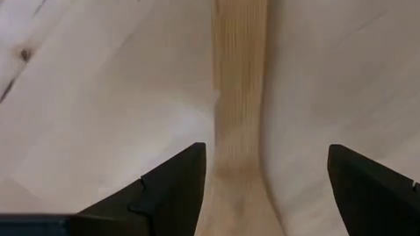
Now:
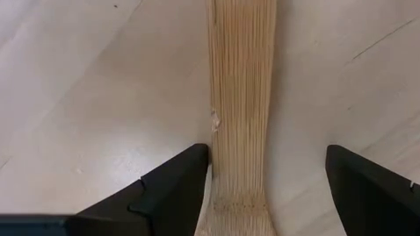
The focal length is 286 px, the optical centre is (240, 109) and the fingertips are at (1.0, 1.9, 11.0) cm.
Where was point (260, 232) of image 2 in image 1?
[256, 198]
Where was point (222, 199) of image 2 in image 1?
[223, 164]
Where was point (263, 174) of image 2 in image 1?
[258, 145]
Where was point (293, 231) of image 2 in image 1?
[288, 196]
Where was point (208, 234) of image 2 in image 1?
[211, 195]
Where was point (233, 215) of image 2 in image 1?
[232, 179]
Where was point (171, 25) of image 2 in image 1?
[181, 14]
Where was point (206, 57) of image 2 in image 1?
[206, 39]
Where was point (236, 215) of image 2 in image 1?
[235, 179]
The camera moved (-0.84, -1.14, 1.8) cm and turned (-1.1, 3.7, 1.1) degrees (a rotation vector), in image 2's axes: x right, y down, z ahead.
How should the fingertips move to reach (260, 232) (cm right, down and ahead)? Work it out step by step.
Match in image 1: (256, 198)
Lens distortion: small
With the camera's turn undone = (256, 198) rotated by (1.1, -3.7, -1.1) degrees = (239, 192)
Shift in y = 192 - 232 = -40 px
Pixels from centre = 192 - 109 = 83 px
Depth = (focal length * move down - pixels from centre * move ahead) / shift = (286 * (-1.14) - 83 * 1.8) / (-40) = (-326.04 - 149.4) / (-40) = -475.44 / (-40) = 11.9 cm
Right of the camera = (x - centre x) * depth / focal length = (260 - 240) * 11.9 / 286 = 0.8 cm
Down from the camera = (y - centre y) * depth / focal length = (232 - 109) * 11.9 / 286 = 5.1 cm
From the fingertips = (right, down, depth) - fingertips = (0.8, 5.1, 11.9) - (1.0, 1.9, 11.0) = (-0.2, 3.2, 0.9) cm
Would closing now pinch that exact spot? no
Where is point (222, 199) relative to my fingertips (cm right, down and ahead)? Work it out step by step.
Match in image 1: (223, 164)
Lens distortion: small
With the camera's turn undone = (223, 164) rotated by (1.1, -3.7, -1.1) degrees = (205, 159)
Shift in y = 159 - 199 = -40 px
Pixels from centre = 159 - 109 = 50 px
Depth = (focal length * move down - pixels from centre * move ahead) / shift = (286 * (-1.14) - 50 * 1.8) / (-40) = (-326.04 - 90) / (-40) = -416.04 / (-40) = 10.4 cm
Right of the camera = (x - centre x) * depth / focal length = (222 - 240) * 10.4 / 286 = -0.7 cm
Down from the camera = (y - centre y) * depth / focal length = (199 - 109) * 10.4 / 286 = 3.3 cm
From the fingertips = (right, down, depth) - fingertips = (-0.7, 3.3, 10.4) - (1.0, 1.9, 11.0) = (-1.7, 1.4, -0.6) cm
Would closing now pinch that exact spot? maybe
